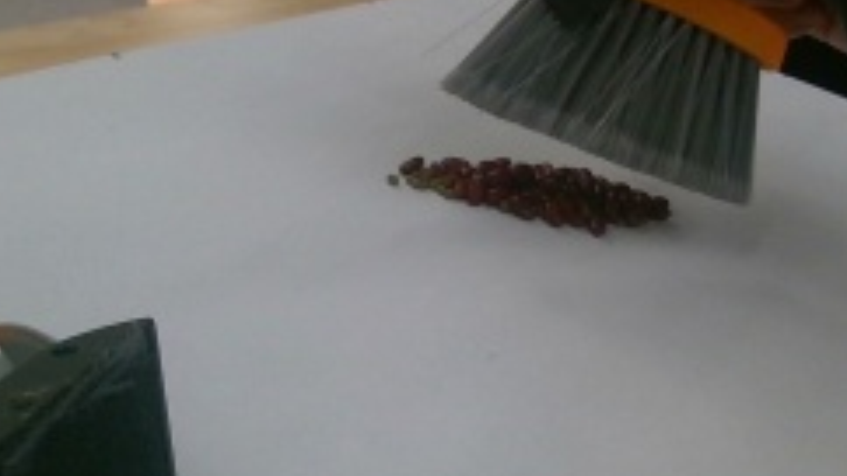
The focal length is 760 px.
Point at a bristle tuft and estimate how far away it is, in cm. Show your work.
Location: (628, 85)
Opposite edges: (495, 30), (755, 134)
Size in pixels = sqrt((755 - 495)^2 + (134 - 30)^2) = 280 px
Physical size: about 11.9 cm
Distance from the camera = focal length * physical size / size in pixels = 760 * 11.9 / 280 = 32.3 cm
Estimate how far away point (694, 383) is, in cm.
28.7
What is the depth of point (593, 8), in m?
0.29
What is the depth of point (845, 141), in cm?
49.7
